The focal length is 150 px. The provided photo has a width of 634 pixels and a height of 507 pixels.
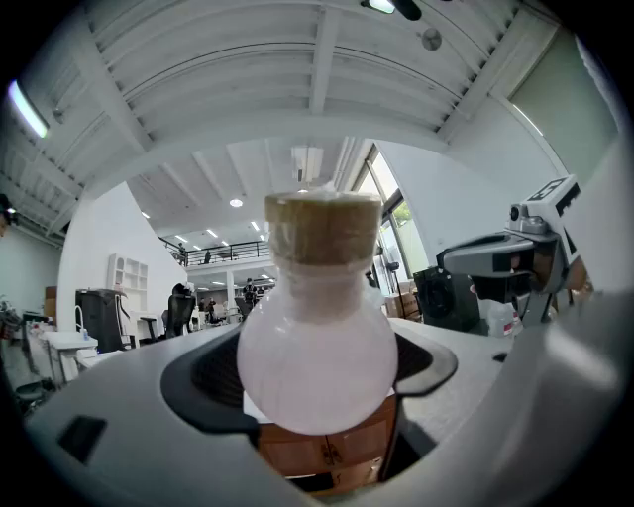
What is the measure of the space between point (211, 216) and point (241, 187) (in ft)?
6.96

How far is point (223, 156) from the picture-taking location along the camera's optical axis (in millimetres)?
4603

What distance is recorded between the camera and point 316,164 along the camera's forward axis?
5.01 m

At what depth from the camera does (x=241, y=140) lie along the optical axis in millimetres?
1221

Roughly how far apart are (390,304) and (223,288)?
23.743ft

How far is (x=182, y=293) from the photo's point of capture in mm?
1463

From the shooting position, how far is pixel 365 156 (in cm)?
435.8

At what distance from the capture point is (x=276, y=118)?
1.14 metres

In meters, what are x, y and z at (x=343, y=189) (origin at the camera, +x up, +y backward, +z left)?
(2.478, -5.766, -1.188)

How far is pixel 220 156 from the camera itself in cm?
456.4

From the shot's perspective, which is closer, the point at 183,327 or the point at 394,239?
the point at 183,327

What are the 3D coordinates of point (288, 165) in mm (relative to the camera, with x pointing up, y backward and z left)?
(3463, -5589, 1030)

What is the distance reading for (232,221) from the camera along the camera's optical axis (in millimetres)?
6817

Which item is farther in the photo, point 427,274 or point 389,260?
point 389,260

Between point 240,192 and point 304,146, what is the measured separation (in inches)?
155.34

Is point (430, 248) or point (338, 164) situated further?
point (338, 164)

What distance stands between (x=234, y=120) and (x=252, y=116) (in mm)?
180

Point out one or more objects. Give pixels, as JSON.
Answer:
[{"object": "bottle", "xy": [317, 347]}]
